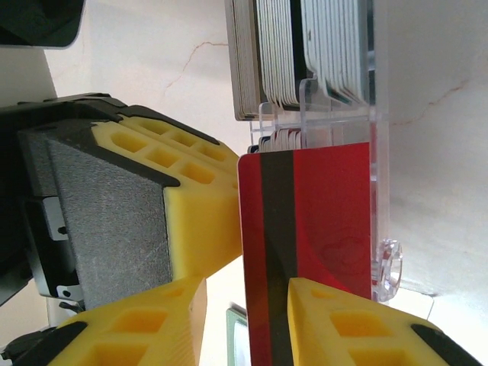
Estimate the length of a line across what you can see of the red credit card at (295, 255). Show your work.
Actual span ≈ 3.7 cm
Opposite edges: (243, 259), (370, 251)
Span in the image = √((370 − 243)² + (259 − 251)²) = 127 px
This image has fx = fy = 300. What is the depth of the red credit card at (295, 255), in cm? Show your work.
Distance from the camera = focal length × actual span ÷ span in the image = 300 × 3.7 ÷ 127 = 8.7 cm
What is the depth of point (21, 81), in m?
0.110
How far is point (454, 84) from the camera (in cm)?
14.0
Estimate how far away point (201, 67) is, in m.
0.247
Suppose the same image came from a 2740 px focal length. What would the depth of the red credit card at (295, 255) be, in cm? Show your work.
Distance from the camera = focal length × actual span ÷ span in the image = 2740 × 3.7 ÷ 127 = 79.8 cm
